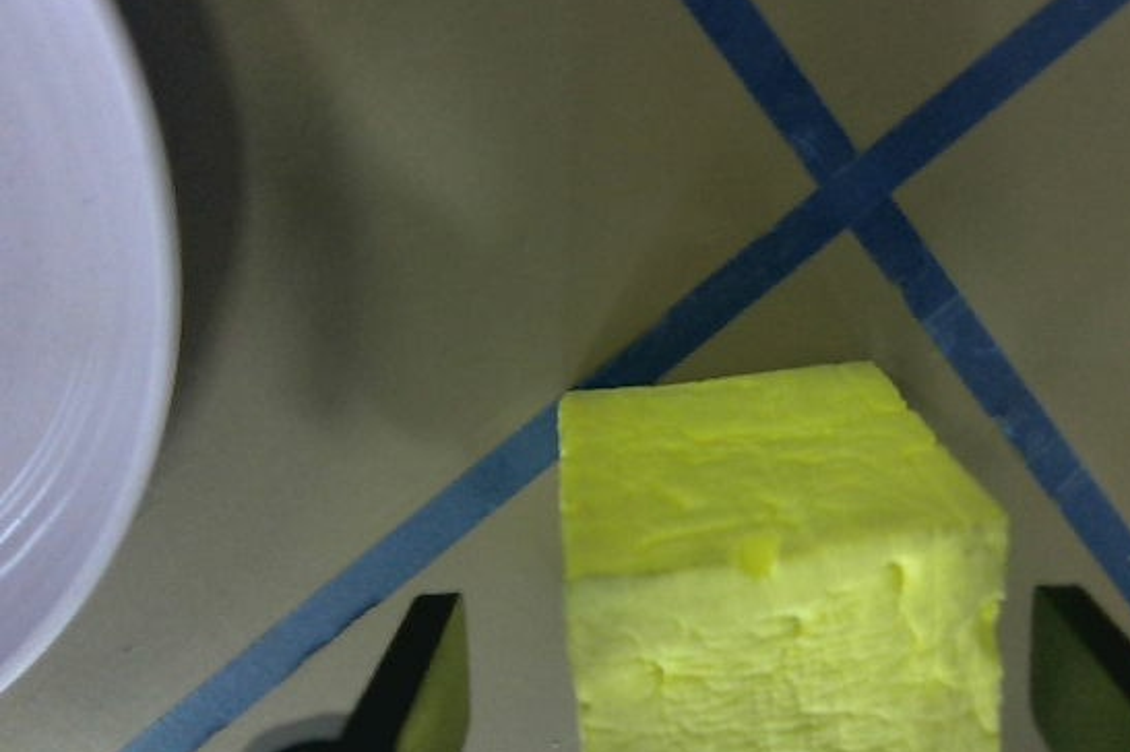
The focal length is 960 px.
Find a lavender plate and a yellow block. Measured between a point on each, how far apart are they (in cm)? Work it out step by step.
Lavender plate: pixel (71, 395), depth ≈ 15.9 cm
Yellow block: pixel (773, 591), depth ≈ 13.0 cm
Gap in the image plane ≈ 11.6 cm
Depth gap = 15.9 − 13.0 = 2.9 cm
Total distance = √(gap in the image plane² + depth gap²) = √(11.6² + 2.9²) = 12.0 cm
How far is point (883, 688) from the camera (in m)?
0.137
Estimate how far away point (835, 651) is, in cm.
13.4
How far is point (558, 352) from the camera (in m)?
0.179
